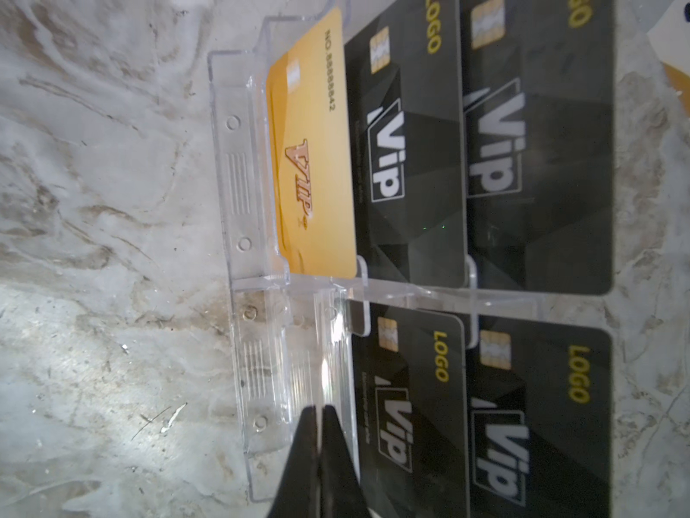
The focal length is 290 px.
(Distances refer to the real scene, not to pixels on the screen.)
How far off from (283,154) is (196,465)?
0.547 feet

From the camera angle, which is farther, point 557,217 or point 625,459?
point 625,459

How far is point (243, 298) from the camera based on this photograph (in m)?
0.160

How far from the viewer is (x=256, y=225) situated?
0.159 meters

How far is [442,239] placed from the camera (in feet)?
0.299

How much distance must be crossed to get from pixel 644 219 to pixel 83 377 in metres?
0.387

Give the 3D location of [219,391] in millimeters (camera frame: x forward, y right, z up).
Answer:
(160, -72, -71)

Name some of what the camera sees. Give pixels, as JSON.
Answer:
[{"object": "clear stand", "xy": [233, 147]}]

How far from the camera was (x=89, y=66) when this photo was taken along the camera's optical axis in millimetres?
132

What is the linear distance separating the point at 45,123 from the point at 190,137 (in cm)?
6.7

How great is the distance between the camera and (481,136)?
94 mm

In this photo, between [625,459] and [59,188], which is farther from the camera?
[625,459]

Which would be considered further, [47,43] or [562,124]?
[47,43]

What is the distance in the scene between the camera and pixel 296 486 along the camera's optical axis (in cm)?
6.4

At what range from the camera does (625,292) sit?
24.3 cm

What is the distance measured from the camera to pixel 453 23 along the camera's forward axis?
81 millimetres

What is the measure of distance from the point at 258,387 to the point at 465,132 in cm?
15.6

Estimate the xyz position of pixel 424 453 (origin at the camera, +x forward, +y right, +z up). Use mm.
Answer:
(93, 24, -56)
